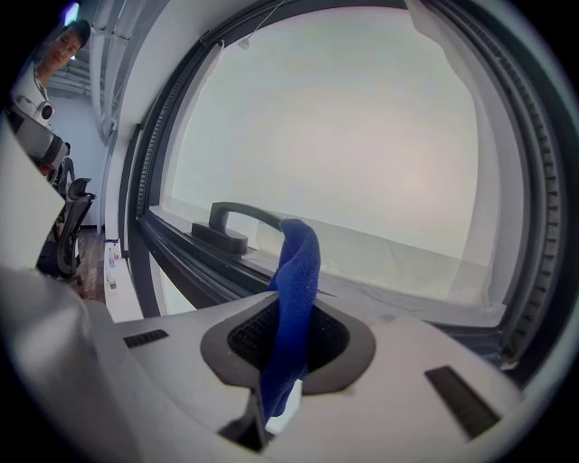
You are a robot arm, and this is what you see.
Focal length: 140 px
### depth of the spot at (345, 203)
Measure in cm. A rough figure will do.
14 centimeters.

### Tell me how far it is between the spot at (345, 203) and the spot at (282, 296). Measure in cm. A rough figure will do.
11 centimeters.

### please estimate depth for the spot at (282, 296)
Measure in cm. A rough figure will do.
9 centimeters.

### Find the depth of the spot at (227, 206). Measure in cm. A rough figure will do.
18 centimeters.

### How far away does the spot at (359, 299) sit from the point where this was shot? Measure in cm. A rough figure will do.
12 centimeters.

### Which object lies further away from the lens, the spot at (403, 220) or the spot at (242, 188)?
The spot at (242, 188).

### Measure the straight-line distance from the spot at (242, 188) to the spot at (359, 299). Measure in cm. A rough figure will do.
22 centimeters.

### How far is the spot at (412, 169) from me, looking through this camera? Measure in cm. A rough figure will do.
11 centimeters.

